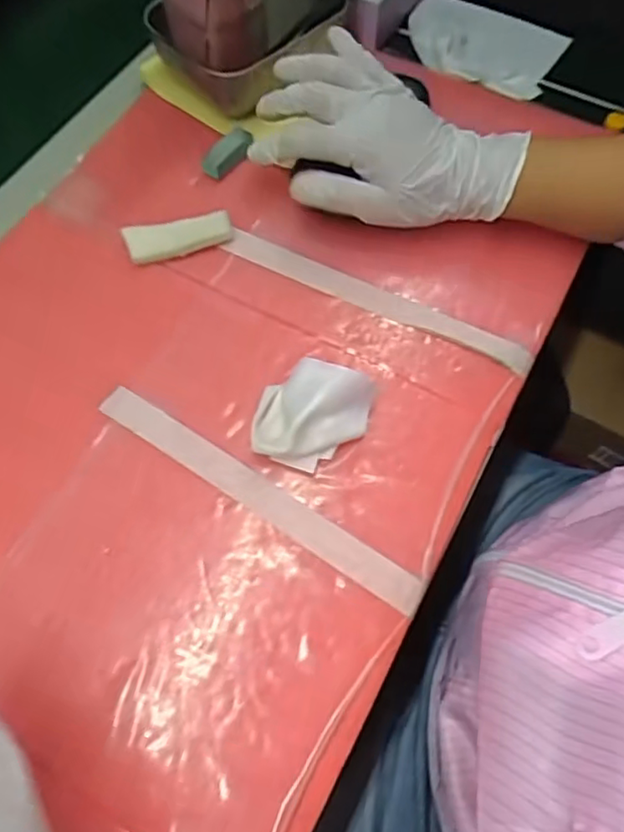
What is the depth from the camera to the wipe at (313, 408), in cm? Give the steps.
Edges: (333, 363), (294, 468)
Real size parallel to the image plane ≈ 6.3 cm
Size in the image = √((333 − 294)² + (468 − 363)²) = 112 px
Focal length ≈ 620 px
Distance = focal length × real size ÷ size in the image = 620 × 6.3 ÷ 112 = 34.9 cm
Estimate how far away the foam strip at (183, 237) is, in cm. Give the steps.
Edges: (125, 246), (233, 228)
Real size parallel to the image plane ≈ 7.1 cm
Size in the image = √((233 − 125)² + (246 − 228)²) = 109 px
Distance = focal length × real size ÷ size in the image = 620 × 7.1 ÷ 109 = 40.4 cm
